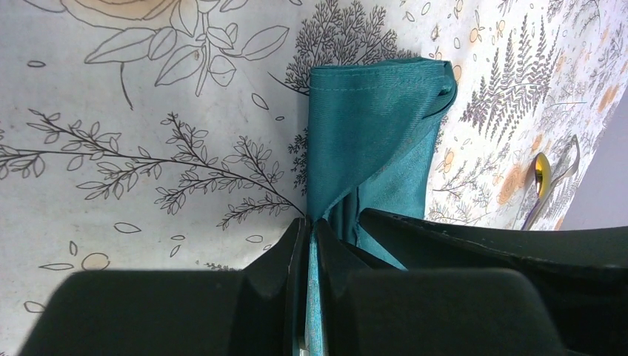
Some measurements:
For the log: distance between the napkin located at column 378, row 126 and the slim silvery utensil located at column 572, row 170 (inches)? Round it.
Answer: 21 in
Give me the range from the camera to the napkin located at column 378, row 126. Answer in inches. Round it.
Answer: 5 in
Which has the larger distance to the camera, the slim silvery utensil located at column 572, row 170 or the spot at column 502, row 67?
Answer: the slim silvery utensil located at column 572, row 170
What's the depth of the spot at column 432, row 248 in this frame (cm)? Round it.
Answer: 14 cm
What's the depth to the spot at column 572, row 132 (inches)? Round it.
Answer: 16 in
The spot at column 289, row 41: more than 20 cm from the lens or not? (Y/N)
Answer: N
